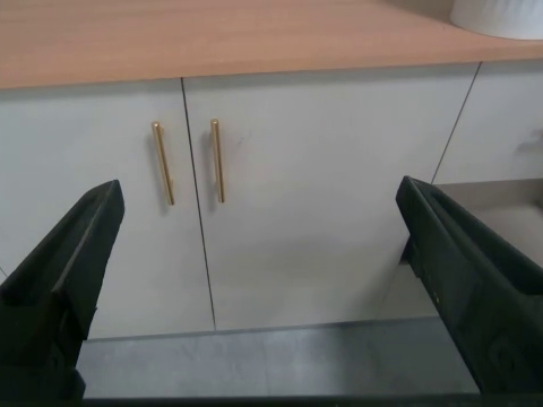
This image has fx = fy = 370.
Euclidean the spot at pixel (x=31, y=180)–the cabinet doors at (x=191, y=193): 24.1 cm
viewer distance to the cabinet doors at (x=191, y=193): 58.5 cm
the spot at pixel (x=363, y=211) to the spot at pixel (x=179, y=337) straight line: 62.7 cm
depth of the spot at pixel (x=179, y=337): 98.5 cm
extra camera distance the spot at pixel (x=363, y=211) compared to the spot at pixel (x=89, y=92): 23.2 cm
the spot at pixel (x=103, y=309) compared to the spot at pixel (x=421, y=41), nearer: the spot at pixel (x=421, y=41)
